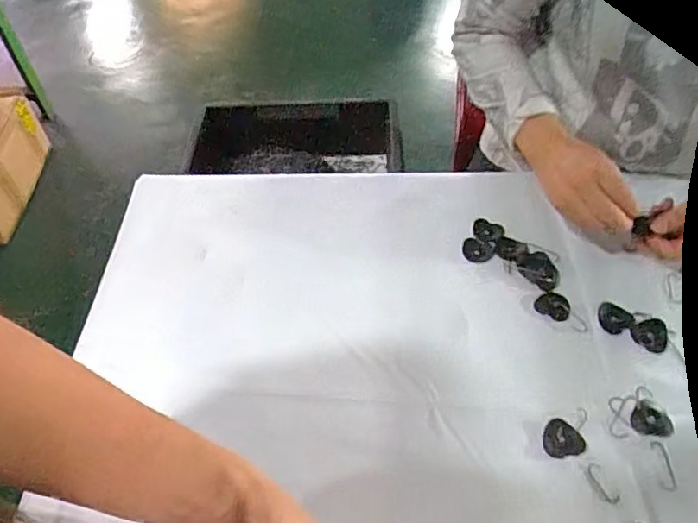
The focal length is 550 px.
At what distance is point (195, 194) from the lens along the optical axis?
72.6 centimetres

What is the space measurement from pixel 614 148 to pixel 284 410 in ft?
1.66

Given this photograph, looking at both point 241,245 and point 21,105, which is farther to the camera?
point 21,105

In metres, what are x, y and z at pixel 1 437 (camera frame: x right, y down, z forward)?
(-0.170, 0.087, 0.269)

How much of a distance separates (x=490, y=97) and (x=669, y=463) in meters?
0.45

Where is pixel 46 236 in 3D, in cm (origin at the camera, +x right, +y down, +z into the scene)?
(-85.7, -7.0, 155.4)

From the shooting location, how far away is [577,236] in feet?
2.03

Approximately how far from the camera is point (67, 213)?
1.57 meters

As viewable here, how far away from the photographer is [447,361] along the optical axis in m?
0.56

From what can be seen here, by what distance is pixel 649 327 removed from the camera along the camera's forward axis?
0.56 meters

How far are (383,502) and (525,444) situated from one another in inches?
5.53

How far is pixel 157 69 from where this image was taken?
213.9cm

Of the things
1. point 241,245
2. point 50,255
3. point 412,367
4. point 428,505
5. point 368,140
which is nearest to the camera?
point 428,505

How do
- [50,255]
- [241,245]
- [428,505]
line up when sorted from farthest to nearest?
[50,255]
[241,245]
[428,505]

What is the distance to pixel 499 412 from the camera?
519 millimetres

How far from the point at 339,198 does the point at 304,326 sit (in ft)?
0.62

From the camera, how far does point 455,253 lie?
2.116 feet

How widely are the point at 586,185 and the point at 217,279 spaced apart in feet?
1.36

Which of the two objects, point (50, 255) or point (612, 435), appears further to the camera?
point (50, 255)

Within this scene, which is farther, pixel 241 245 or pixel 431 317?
pixel 241 245

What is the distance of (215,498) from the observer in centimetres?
29.3

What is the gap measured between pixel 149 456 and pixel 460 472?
0.30 metres

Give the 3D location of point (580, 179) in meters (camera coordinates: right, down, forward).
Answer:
(0.240, -0.085, 0.569)
